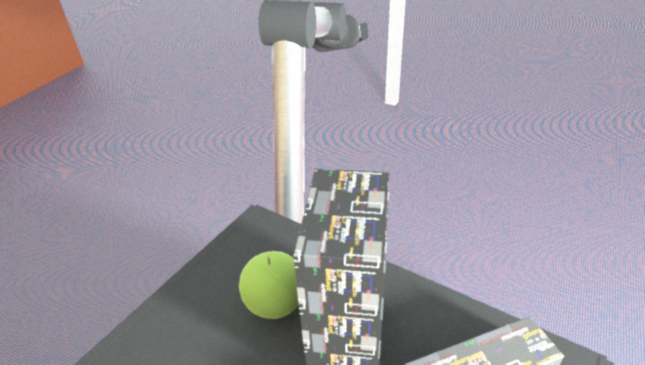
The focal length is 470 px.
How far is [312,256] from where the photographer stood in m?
0.320

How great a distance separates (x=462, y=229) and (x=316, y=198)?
1.682m

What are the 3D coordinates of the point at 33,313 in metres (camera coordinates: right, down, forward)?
(-1.047, 0.474, 1.692)

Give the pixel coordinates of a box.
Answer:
(343, 266)

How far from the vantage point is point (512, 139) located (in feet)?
7.932

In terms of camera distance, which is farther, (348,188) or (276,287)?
(276,287)

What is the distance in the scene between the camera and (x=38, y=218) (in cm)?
209.2

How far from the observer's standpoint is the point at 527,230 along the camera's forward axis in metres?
1.914

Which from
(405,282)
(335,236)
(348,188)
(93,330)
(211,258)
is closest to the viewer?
(335,236)

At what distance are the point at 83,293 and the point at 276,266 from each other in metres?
1.590

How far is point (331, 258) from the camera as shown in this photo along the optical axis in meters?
0.318

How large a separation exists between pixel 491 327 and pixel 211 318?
282mm

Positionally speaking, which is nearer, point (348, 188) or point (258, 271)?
point (348, 188)

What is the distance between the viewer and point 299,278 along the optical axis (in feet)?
1.104

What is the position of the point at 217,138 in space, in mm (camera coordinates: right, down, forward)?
(-568, -242, 2543)

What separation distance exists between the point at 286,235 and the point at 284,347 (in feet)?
0.499

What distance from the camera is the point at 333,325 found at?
0.367 m

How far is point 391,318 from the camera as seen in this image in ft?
1.552
